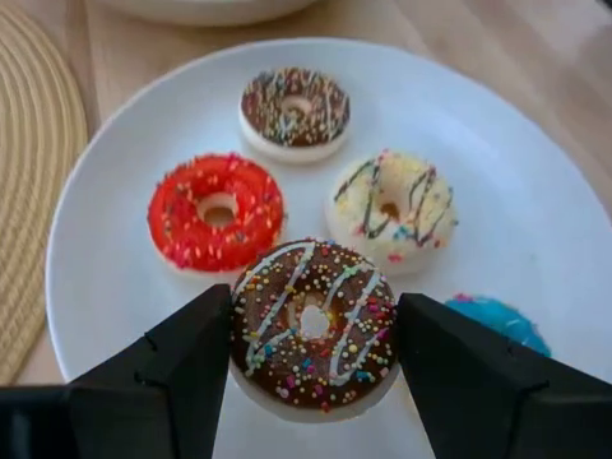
> Estimate depth: the round white plate located at <532, 242>.
I'd estimate 16 cm.
> Seen from the camera, which is farther off, the spot at <182, 230> or the spot at <63, 357>?
The spot at <182, 230> sits farther back.
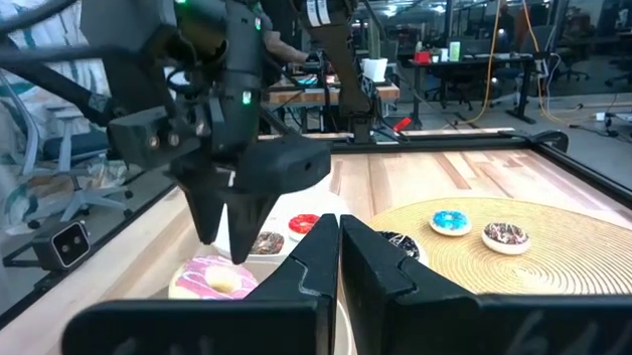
> Estimate depth: the spot at <26, 106>.
I'd estimate 202 cm.
> Seen from the camera, which is farther off, the spot at <245, 276> or the spot at <578, 179>?
The spot at <578, 179> sits farther back.
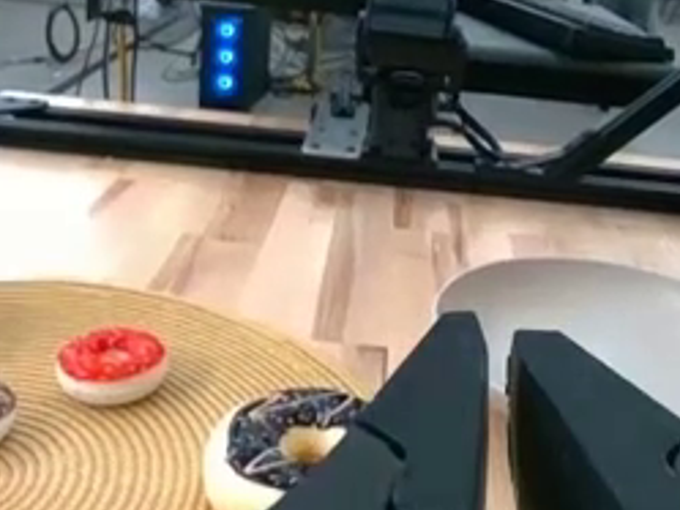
> Estimate depth: the spot at <176, 211>.
I'd estimate 75 cm.
> Seen from the camera, which is farther off, the spot at <178, 470> or the spot at <42, 132>?
The spot at <42, 132> sits farther back.
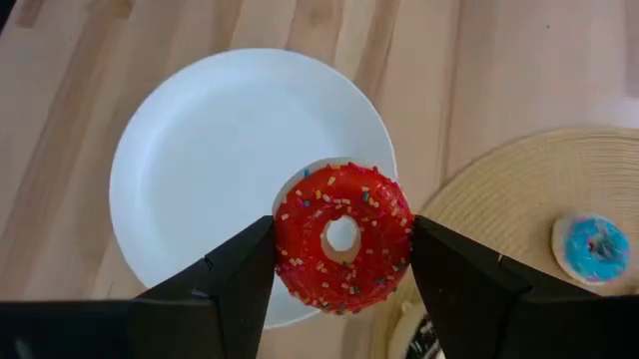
> Estimate depth: the spot at <216, 136>.
I'd estimate 25 cm.
> Seen from the camera, which is farther off, the spot at <496, 218> or the spot at <469, 339>?
The spot at <496, 218> sits farther back.
